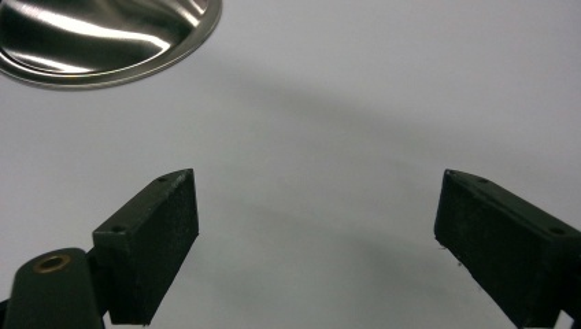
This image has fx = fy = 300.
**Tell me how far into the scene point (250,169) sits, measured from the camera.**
0.137 metres

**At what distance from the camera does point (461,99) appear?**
0.165 metres

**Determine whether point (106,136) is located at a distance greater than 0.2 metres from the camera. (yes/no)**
no

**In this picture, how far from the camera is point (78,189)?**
0.128 metres

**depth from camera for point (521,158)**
0.147 metres

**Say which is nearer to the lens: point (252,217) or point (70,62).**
point (252,217)

